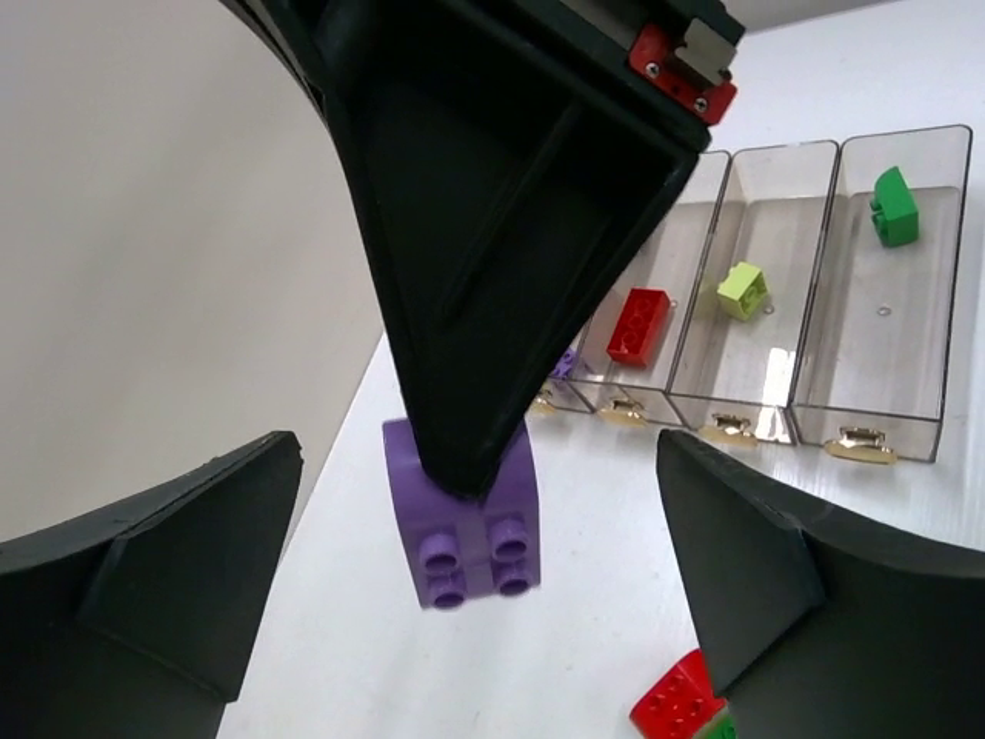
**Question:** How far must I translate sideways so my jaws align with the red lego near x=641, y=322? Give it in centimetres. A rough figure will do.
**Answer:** I need to move sideways to line up with the red lego near x=641, y=322, and the move is 13 cm right.

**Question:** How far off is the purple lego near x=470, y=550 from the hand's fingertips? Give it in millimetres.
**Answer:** The gap between the jaw tips and the purple lego near x=470, y=550 is about 26 mm.

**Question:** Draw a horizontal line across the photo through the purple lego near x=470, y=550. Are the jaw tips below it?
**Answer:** No.

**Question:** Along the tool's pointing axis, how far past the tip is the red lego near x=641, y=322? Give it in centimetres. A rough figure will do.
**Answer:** The axial distance from the jaws to the red lego near x=641, y=322 is 27 cm.

